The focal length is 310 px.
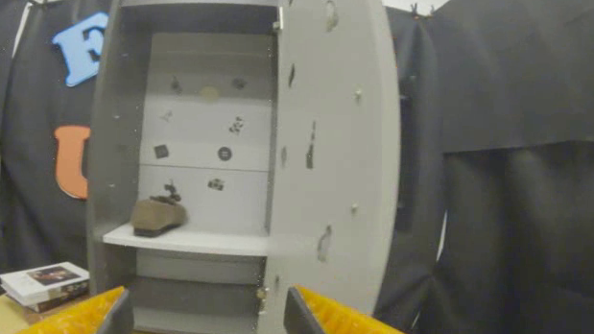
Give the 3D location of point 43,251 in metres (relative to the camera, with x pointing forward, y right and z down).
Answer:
(0.885, -0.959, 0.385)

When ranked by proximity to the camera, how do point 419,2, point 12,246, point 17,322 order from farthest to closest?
point 419,2 → point 12,246 → point 17,322

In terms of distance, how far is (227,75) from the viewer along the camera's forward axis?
82.7cm

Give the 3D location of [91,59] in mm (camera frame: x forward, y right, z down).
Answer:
(958, -754, -498)

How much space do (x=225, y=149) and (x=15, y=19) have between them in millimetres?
1189

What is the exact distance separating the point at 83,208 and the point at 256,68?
2.714 ft

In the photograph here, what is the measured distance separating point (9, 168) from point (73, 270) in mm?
583

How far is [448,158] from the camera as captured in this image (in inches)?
46.39

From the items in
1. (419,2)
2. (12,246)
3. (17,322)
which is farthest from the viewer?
(419,2)

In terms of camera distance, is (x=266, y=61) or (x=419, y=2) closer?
(x=266, y=61)

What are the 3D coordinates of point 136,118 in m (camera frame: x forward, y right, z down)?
(0.715, -0.399, -0.148)

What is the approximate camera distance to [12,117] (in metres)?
0.848

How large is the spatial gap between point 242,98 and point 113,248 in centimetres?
55.2

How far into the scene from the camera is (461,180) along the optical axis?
1.121m

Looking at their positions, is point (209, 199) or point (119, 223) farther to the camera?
point (209, 199)

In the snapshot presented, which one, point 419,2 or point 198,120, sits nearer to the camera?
point 198,120

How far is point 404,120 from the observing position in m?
1.165

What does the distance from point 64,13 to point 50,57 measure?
0.829 ft

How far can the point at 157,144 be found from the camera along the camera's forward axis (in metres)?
0.780

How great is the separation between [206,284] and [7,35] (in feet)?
4.554

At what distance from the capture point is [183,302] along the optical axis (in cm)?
66.1

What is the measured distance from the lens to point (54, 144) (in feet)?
3.004

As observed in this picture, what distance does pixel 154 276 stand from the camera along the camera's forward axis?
2.499ft
